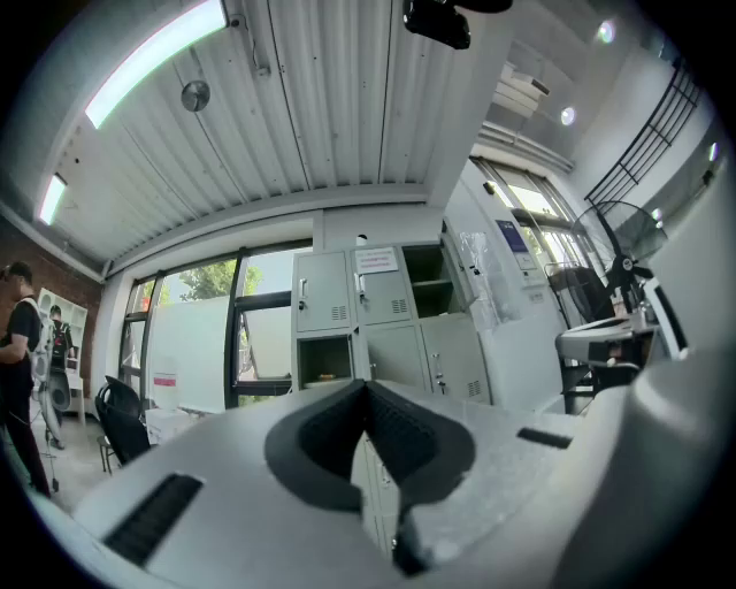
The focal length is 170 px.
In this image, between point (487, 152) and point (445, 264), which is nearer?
point (445, 264)

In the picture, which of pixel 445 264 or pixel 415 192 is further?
pixel 415 192

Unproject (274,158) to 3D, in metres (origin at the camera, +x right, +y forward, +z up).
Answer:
(-0.798, 1.172, 1.196)

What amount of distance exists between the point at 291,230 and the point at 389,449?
1943mm

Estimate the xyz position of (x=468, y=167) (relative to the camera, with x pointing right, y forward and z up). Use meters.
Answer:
(1.589, 2.088, 1.980)

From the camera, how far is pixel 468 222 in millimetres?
1638

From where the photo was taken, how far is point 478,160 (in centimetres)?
275.1

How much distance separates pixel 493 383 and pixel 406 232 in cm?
136.9

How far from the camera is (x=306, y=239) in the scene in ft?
6.046

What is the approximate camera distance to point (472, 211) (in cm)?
171.4

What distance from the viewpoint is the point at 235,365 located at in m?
1.340

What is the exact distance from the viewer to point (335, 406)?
0.074 m

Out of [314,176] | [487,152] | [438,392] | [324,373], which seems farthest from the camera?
[487,152]

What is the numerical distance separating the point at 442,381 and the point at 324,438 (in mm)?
789

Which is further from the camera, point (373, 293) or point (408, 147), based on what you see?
point (408, 147)

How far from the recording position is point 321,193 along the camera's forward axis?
5.116 ft

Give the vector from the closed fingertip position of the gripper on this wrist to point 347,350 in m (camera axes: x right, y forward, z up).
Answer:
(-0.110, 0.840, -0.260)

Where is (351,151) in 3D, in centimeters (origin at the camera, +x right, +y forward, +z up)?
(-12.9, 127.3, 127.7)

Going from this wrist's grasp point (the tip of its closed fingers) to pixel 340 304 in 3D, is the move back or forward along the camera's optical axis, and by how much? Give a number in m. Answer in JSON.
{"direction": "forward", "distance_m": 0.712}

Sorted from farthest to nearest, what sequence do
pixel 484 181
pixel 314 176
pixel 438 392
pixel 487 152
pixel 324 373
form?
pixel 487 152 > pixel 484 181 > pixel 314 176 > pixel 324 373 > pixel 438 392

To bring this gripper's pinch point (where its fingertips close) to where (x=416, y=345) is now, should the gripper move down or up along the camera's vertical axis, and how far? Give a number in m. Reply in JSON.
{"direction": "down", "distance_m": 0.179}

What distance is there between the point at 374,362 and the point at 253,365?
4.714 feet

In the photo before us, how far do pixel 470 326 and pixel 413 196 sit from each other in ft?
4.724

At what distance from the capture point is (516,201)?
229.4 cm

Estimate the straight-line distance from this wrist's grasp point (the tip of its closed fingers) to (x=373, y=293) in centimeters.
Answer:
73.7

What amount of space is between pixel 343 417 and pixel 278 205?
1.911 metres

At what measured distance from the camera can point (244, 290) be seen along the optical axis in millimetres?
1669
